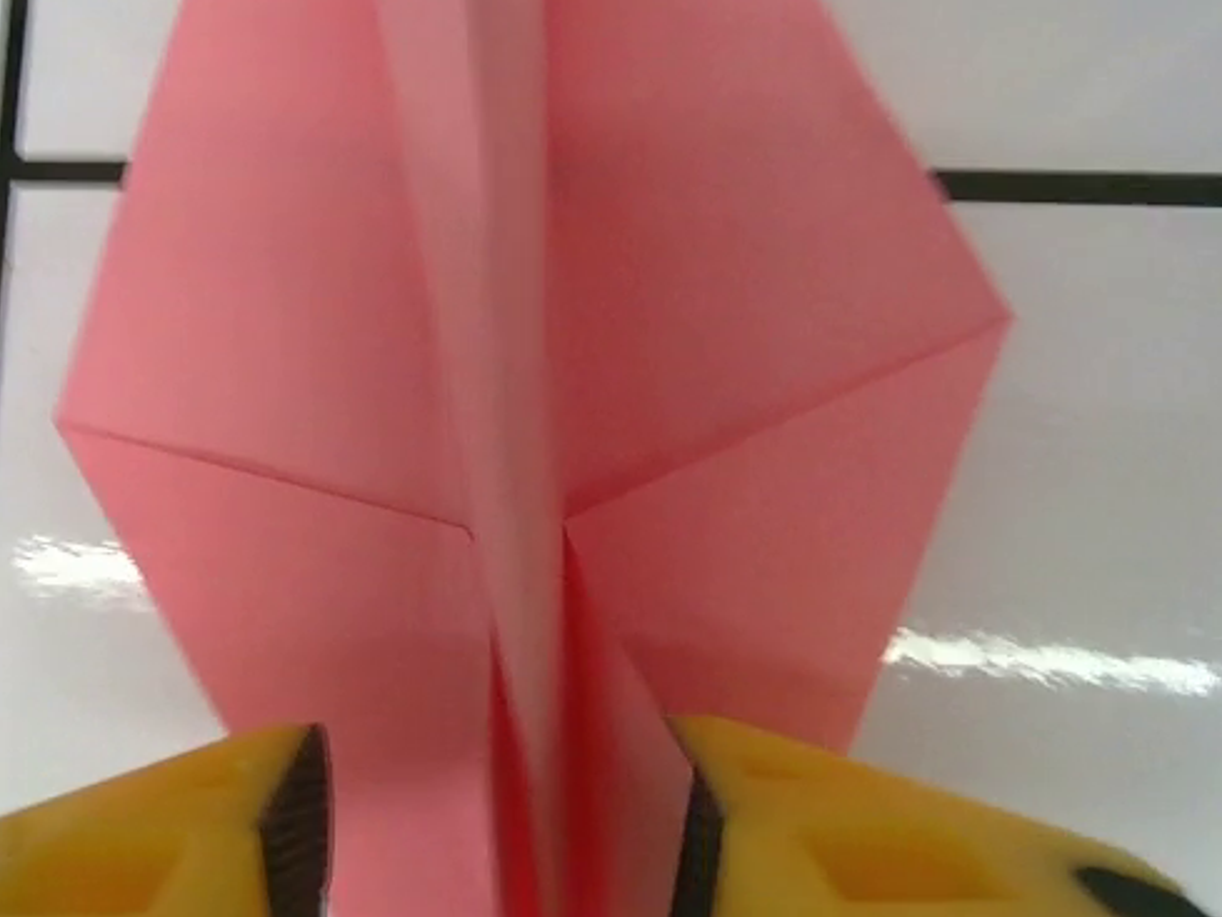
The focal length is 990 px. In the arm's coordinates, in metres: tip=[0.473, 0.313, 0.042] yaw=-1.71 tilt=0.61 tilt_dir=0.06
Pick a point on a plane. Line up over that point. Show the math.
Plane: pixel (518, 298)
Spot straight below the gripper: (510, 733)
Error right in the picture: about 0.002 m
Error up in the picture: about 0.050 m
Picture right, in the arm's axes = (cos(yaw), sin(yaw)) = (cos(-1.71), sin(-1.71)) = (-0.139, -0.990)
Picture up, in the arm's axes = (-sin(yaw), cos(yaw)) = (0.990, -0.139)
Move = error right * picture right + error up * picture up = 0.002 * (-0.139, -0.990) + 0.050 * (0.990, -0.139) = (0.049, -0.009) m
Target = tip + move = (0.473, 0.313) + (0.049, -0.009) = (0.522, 0.304) m
Length of the move = sqrt(0.049^2 + (-0.009)^2) = 0.050 m
Lined up already (within 0.02 m)? 0.050 >= 0.02, so no
